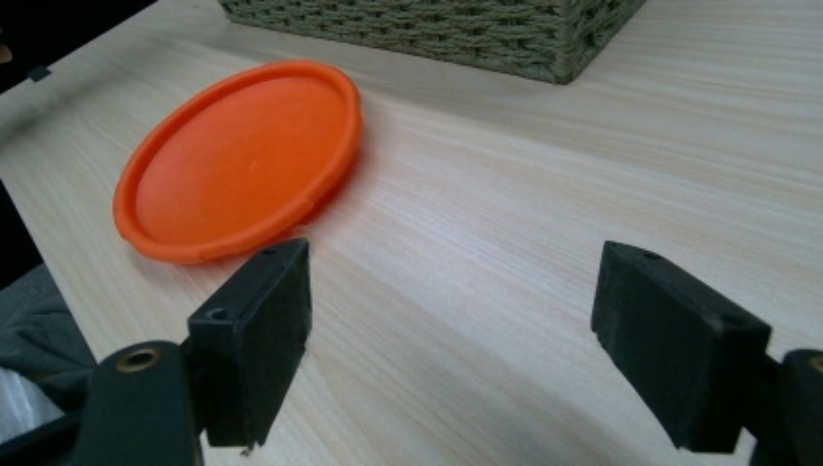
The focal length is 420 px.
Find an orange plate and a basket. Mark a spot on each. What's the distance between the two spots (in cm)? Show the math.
Orange plate: pixel (231, 169), depth ≈ 25.1 cm
Basket: pixel (536, 39), depth ≈ 21.4 cm
Gap across the image ≈ 18.1 cm
Depth gap = 25.1 - 21.4 = 3.7 cm
Total distance = sqrt(gap across the image^2 + depth gap^2) = sqrt(18.1^2 + 3.7^2) = 18.5 cm
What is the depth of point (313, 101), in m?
0.262
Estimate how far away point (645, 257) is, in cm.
8.6
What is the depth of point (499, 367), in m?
0.142
